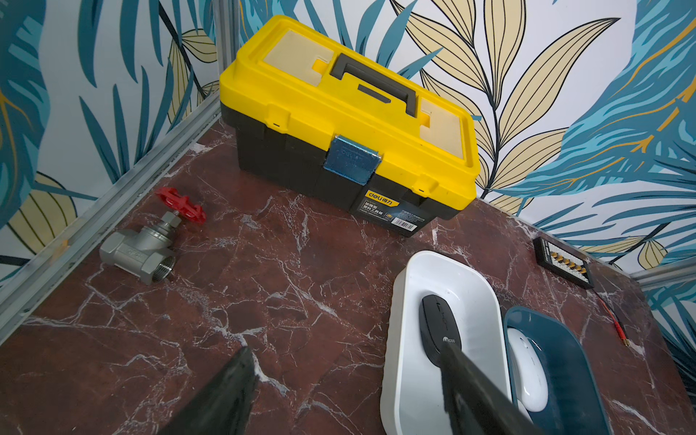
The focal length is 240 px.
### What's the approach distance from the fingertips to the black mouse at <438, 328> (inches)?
7.7 in

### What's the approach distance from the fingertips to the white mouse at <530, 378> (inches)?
6.7 in

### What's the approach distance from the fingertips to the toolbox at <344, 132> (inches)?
9.9 in

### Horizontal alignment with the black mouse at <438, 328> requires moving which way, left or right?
Right

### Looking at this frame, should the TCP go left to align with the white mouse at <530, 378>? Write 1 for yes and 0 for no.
0

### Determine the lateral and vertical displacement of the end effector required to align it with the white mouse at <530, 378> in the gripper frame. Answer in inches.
11.3 in to the right, then 11.6 in down

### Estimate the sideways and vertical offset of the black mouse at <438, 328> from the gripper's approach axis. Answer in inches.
5.5 in to the right, then 8.6 in down

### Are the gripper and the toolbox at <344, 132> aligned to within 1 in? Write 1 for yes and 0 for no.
0

